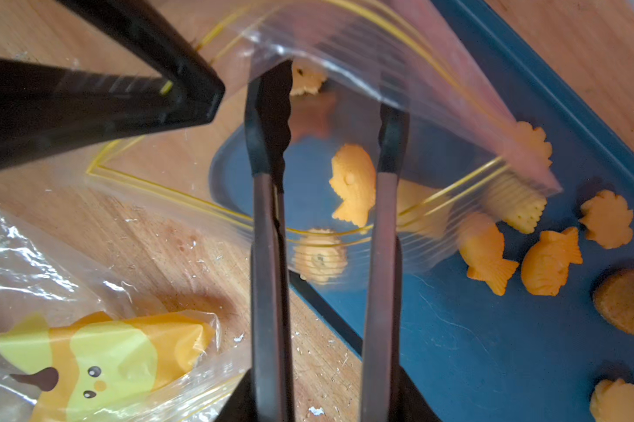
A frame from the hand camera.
If the wrist turned the camera toward the yellow fish at x=548, y=259, would it be turning left or right?
Right.
To grab the yellow fish at x=548, y=259, should the operator jog the gripper to the left or right, as seen in the camera image?
Right.
